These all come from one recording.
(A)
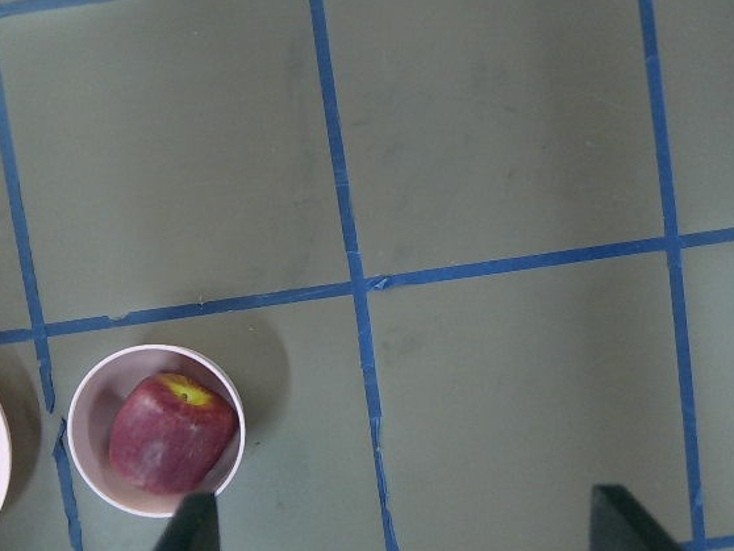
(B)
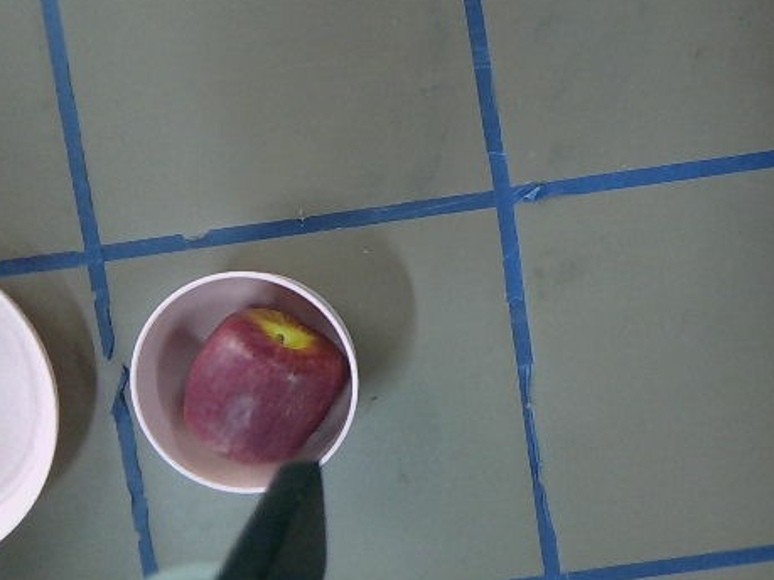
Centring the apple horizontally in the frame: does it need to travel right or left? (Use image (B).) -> Right
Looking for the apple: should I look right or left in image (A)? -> Left
